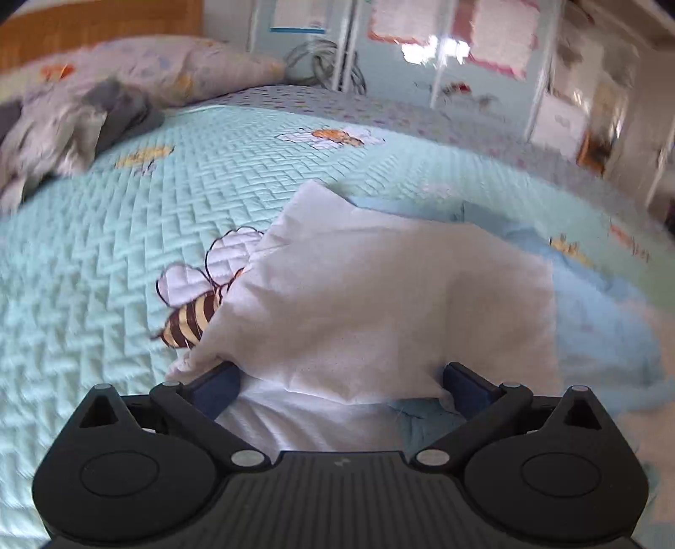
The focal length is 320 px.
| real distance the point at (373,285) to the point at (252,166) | 24 cm |
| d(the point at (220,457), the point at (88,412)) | 5 cm |
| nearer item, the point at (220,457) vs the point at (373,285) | The point at (220,457) |
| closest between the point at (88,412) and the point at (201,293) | The point at (88,412) |
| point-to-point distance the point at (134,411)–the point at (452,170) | 45 cm |
